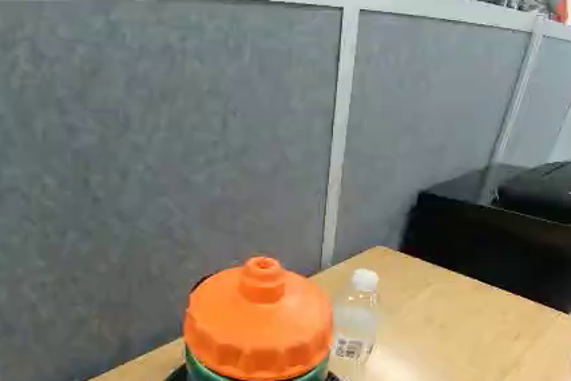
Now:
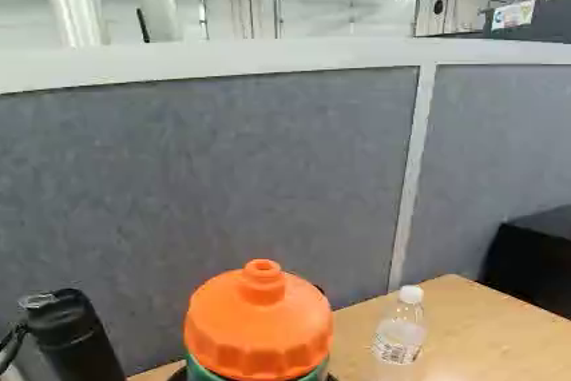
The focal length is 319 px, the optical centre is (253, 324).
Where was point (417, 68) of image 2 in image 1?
[340, 11]
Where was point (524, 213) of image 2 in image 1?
[439, 180]
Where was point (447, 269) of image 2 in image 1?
[374, 241]
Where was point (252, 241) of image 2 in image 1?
[166, 221]
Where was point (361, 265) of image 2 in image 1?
[293, 242]
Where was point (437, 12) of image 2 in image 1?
out of view
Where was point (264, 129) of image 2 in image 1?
[165, 72]
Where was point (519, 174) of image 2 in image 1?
[434, 140]
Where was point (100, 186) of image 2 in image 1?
out of view
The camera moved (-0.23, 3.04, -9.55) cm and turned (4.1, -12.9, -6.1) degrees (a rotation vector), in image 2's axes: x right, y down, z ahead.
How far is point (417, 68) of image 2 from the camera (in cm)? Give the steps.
Match in image 1: (340, 11)
Lens distortion: too large to triangulate
Depth ≈ 58.0 cm
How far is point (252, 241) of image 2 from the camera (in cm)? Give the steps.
Match in image 1: (166, 221)
Lens distortion: small
Without the rotation = (166, 221) rotated by (-4.1, 12.9, 6.1) degrees = (250, 244)
Parallax in y = 244 - 241 = 3 px, too small to triangulate
Depth ≈ 61.5 cm
